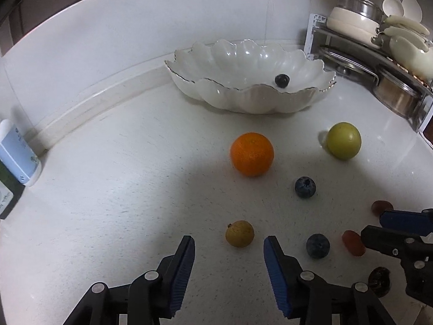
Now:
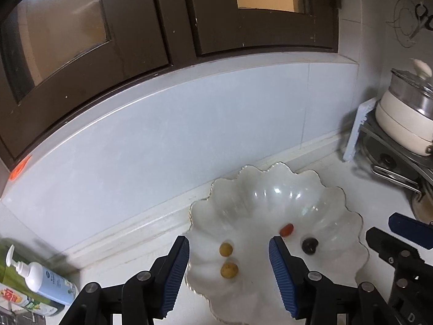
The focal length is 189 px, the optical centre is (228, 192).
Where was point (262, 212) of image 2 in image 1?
[236, 70]
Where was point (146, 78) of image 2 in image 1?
out of view
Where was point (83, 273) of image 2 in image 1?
[50, 151]
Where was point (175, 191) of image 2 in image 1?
[160, 50]
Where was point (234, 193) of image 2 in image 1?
[211, 54]
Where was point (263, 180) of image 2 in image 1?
[235, 49]
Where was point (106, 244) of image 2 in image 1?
[85, 103]
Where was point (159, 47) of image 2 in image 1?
out of view
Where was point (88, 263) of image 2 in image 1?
[59, 136]
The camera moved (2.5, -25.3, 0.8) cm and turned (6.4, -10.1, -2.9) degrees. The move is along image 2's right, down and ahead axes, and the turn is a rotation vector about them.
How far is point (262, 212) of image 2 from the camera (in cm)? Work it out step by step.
In image 1: (236, 70)
Lens distortion: too large to triangulate
Depth ≈ 34.8 cm
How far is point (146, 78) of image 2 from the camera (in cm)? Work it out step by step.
In image 1: out of view, so can't triangulate
Depth ≈ 22.5 cm
